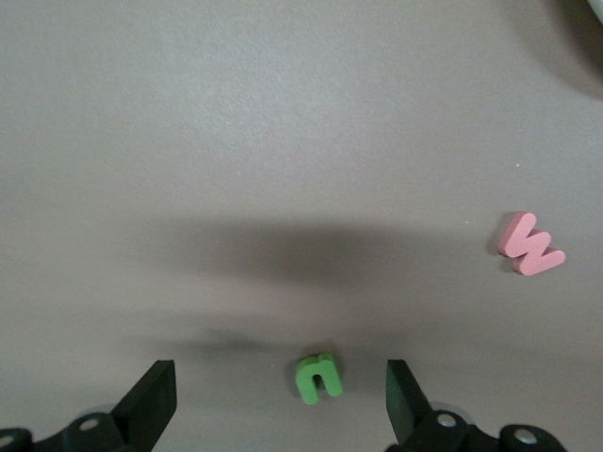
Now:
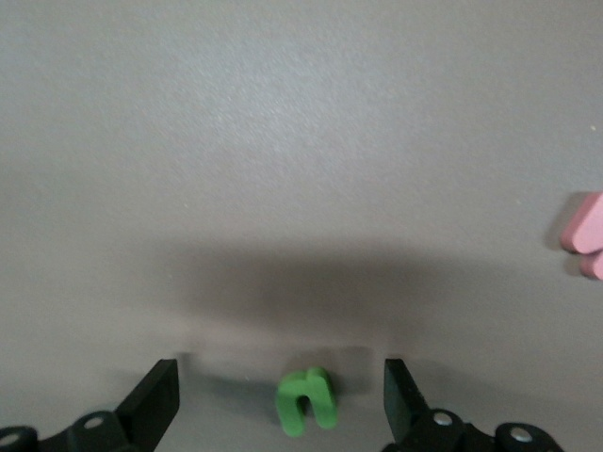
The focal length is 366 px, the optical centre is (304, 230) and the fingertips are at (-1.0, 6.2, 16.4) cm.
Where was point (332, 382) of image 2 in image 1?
[337, 363]
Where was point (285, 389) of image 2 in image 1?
[302, 370]
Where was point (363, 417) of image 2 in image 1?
[363, 389]
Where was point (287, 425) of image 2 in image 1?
[306, 396]
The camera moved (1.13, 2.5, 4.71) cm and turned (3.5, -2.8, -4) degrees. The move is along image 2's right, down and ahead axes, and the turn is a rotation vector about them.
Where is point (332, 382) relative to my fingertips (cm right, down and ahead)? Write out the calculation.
Match in image 1: (337, 363)
Lens distortion: small
Corrected for the turn = (337, 363) rotated by (-3.5, 2.8, 4) degrees = (346, 392)
Parallax in x = 346 - 332 = 14 px
Pixels from centre = 346 - 304 = 42 px
Depth = (focal length * move right - pixels from centre * move ahead) / parallax = (366 * 1.13 - 42 * 4.71) / 14 = (413.58 - 197.82) / 14 = 215.76 / 14 = 15.4 cm
Right of the camera = (x - centre x) * depth / focal length = (332 - 304) * 15.4 / 366 = 1.2 cm
Down from the camera = (y - centre y) * depth / focal length = (382 - 230) * 15.4 / 366 = 6.4 cm
From the fingertips = (right, down, depth) - fingertips = (1.2, 6.4, 15.4) - (-1.0, 6.2, 16.4) = (2.2, 0.2, -1.0) cm
If I closed now, would that point be between the fingertips? maybe
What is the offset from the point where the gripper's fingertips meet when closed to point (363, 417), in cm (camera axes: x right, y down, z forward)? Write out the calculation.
Match in image 1: (363, 389)
Lens distortion: small
Corrected for the turn = (363, 389) rotated by (-3.5, 2.8, 4) degrees = (371, 422)
Parallax in x = 371 - 363 = 8 px, too small to triangulate
Depth by eye ≈ 15.8 cm
Right of the camera = (x - centre x) * depth / focal length = (363 - 304) * 15.8 / 366 = 2.5 cm
Down from the camera = (y - centre y) * depth / focal length = (417 - 230) * 15.8 / 366 = 8.1 cm
From the fingertips = (right, down, depth) - fingertips = (2.5, 8.1, 15.8) - (-1.0, 6.2, 16.4) = (3.5, 1.9, -0.6) cm
If I closed now, would that point be between the fingertips? no
